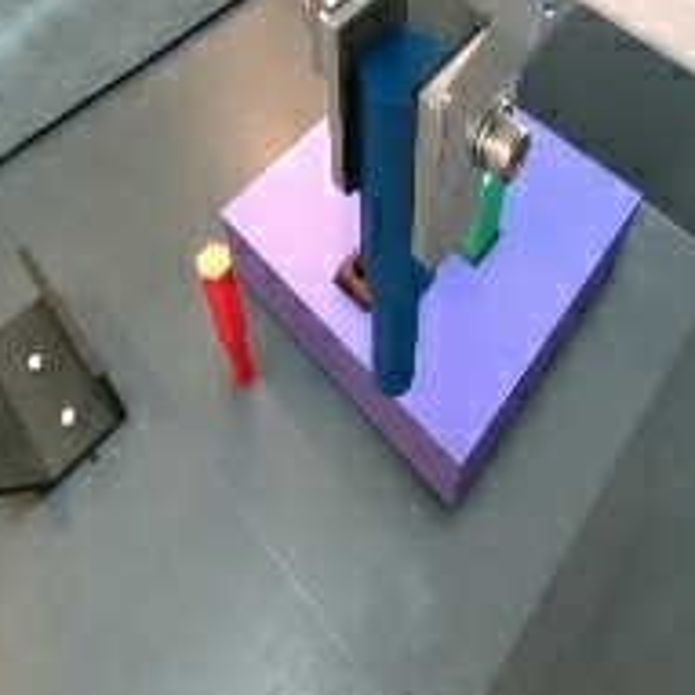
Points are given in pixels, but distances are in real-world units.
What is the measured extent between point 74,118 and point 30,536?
0.33m

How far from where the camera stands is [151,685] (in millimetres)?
346

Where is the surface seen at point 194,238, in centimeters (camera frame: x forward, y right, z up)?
(49.5, -13.2, 7.2)

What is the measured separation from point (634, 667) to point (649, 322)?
232mm

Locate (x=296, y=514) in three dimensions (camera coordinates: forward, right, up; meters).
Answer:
(0.387, -0.033, -0.084)

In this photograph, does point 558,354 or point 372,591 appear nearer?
point 372,591

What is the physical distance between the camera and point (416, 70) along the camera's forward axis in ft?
0.42

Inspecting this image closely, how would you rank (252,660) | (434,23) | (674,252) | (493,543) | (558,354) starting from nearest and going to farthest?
1. (252,660)
2. (493,543)
3. (558,354)
4. (674,252)
5. (434,23)

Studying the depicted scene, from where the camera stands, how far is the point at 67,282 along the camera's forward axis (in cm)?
48.0

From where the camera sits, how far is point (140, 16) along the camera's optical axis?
0.59m

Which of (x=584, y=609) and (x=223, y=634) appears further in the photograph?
(x=223, y=634)

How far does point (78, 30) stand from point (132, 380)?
1.013 feet

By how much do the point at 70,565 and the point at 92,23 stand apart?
0.41 m

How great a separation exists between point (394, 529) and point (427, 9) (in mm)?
417

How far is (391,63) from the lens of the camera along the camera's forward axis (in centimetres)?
12.9

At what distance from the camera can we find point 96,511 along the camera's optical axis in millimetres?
394

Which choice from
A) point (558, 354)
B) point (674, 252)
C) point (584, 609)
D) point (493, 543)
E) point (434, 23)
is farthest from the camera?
point (434, 23)

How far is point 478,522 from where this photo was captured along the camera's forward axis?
1.241 ft

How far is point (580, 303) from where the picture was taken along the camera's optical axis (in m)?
0.42

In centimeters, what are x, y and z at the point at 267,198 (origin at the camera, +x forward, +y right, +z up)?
(43.7, -6.1, 8.7)

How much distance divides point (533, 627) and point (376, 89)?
0.29 metres

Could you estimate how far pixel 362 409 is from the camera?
411 millimetres

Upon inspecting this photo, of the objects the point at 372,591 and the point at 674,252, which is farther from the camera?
the point at 674,252
